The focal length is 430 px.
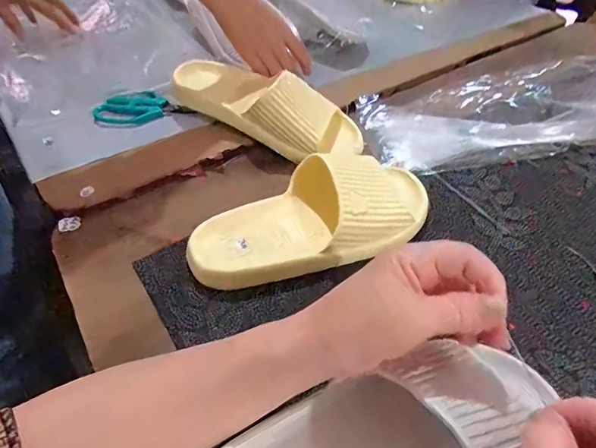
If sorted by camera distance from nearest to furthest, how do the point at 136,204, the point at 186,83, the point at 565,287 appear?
the point at 565,287 → the point at 136,204 → the point at 186,83

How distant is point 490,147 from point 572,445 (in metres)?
0.395

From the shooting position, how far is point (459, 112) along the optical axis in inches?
22.30

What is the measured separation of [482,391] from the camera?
0.911ft

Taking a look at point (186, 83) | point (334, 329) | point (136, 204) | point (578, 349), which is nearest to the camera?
point (334, 329)

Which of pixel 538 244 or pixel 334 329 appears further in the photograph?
pixel 538 244

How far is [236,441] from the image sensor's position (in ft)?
0.896

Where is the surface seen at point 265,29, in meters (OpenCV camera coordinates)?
(-0.048, -0.286, 0.638)

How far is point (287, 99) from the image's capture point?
0.499 meters

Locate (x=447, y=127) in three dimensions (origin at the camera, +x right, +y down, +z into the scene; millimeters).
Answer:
(188, -122, 548)

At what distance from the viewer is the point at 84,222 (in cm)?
45.6

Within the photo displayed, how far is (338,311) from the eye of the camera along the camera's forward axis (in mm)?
251

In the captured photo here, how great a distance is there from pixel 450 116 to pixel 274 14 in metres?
0.291

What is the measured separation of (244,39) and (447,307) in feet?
1.745

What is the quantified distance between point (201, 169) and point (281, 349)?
301 millimetres

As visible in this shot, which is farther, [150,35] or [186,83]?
[150,35]

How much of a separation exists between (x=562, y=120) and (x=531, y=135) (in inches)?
2.27

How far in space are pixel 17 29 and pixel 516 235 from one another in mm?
821

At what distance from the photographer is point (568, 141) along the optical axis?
1.787 ft

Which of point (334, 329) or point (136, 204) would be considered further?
point (136, 204)

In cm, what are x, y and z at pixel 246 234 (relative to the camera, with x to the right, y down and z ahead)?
(-4.9, 1.0, 40.9)

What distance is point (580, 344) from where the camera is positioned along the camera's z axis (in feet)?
1.187

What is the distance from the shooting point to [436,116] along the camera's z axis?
0.561m
